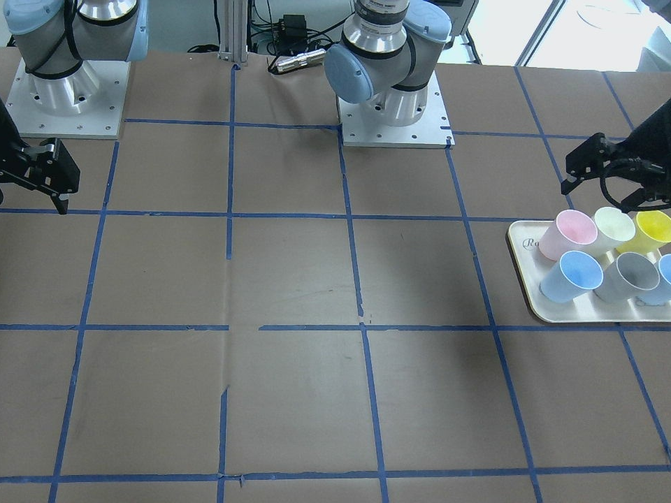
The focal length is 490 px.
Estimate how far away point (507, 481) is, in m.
0.748
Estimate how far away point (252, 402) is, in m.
0.793
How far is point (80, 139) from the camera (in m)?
1.043
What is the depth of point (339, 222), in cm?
97.9
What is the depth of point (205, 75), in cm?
116.4
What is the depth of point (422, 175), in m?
1.044
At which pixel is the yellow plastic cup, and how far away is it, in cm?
(653, 230), 93.7 cm
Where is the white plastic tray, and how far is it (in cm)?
(525, 237), 97.6 cm
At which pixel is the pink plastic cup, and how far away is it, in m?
(570, 230), 0.934 m
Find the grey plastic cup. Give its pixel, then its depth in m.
(630, 276), 0.886 m
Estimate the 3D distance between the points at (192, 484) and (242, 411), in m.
0.129
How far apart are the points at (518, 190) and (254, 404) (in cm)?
71.7
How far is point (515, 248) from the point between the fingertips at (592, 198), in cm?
26.5
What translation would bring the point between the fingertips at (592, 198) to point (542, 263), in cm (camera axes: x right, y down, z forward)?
6.7, 9.6, 24.7
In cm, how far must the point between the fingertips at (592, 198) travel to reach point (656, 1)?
27.6
